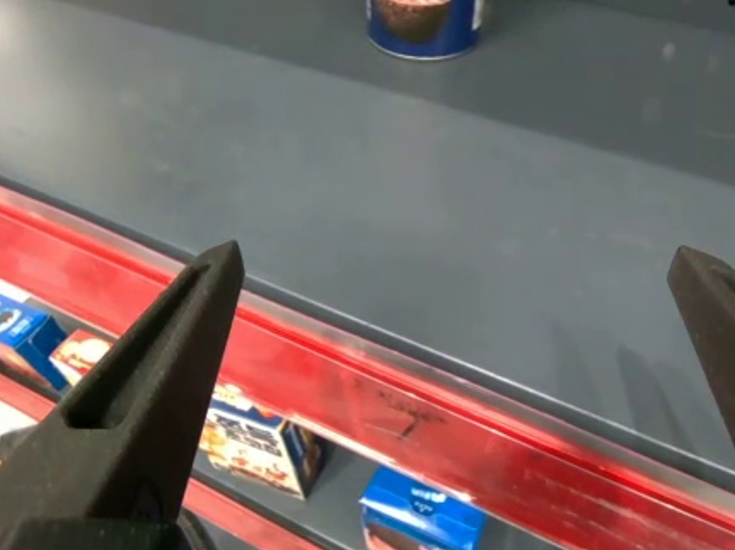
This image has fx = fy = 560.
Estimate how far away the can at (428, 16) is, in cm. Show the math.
Real size ≈ 5.9 cm
Edges: (367, 16), (481, 16)
Apparent size = 481 − 367 = 114 px
Distance = focal length × real size ÷ apparent size = 560 × 5.9 ÷ 114 = 29.0 cm
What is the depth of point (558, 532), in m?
0.187
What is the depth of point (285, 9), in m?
0.320
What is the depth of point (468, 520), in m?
0.413
